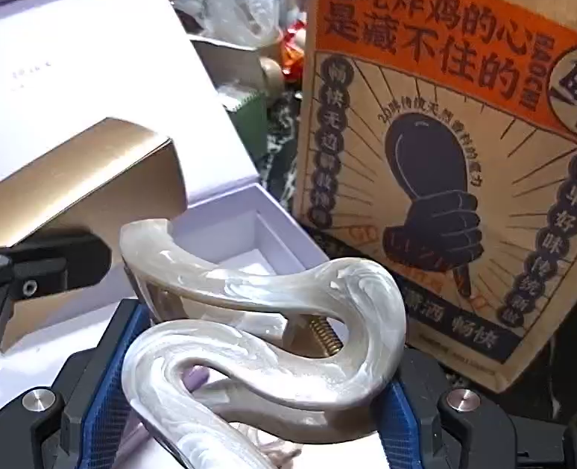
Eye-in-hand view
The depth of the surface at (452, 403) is 83 millimeters.
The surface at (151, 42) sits 291 millimeters from the camera.
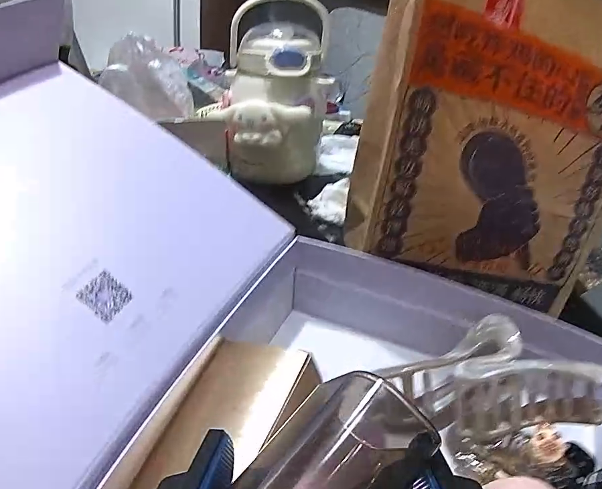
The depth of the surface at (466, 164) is 203 millimeters.
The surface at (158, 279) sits 172 millimeters from the camera.
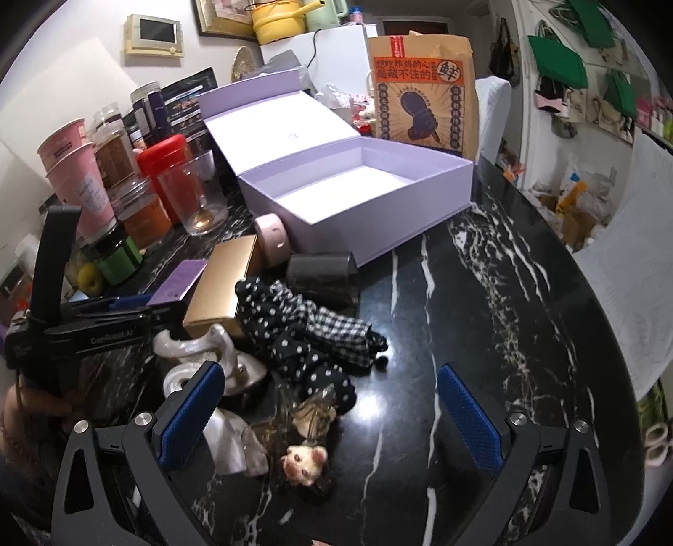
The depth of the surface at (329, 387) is 123 millimeters.
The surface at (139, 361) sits 186 millimeters from the camera.
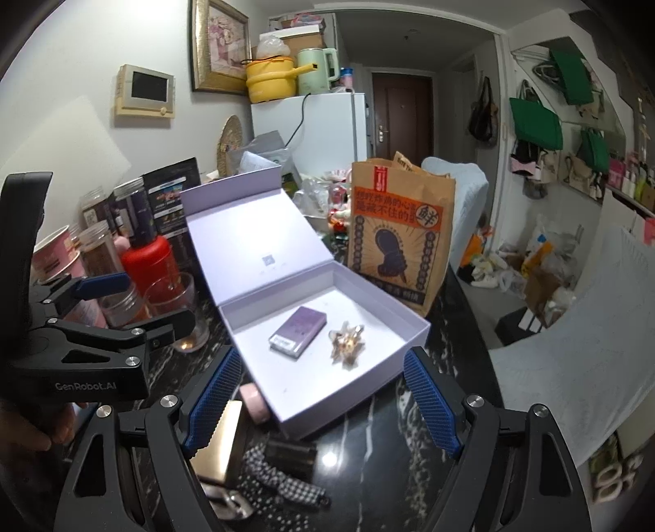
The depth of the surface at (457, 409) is 72 millimeters.
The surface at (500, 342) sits 1157 millimeters from the camera.
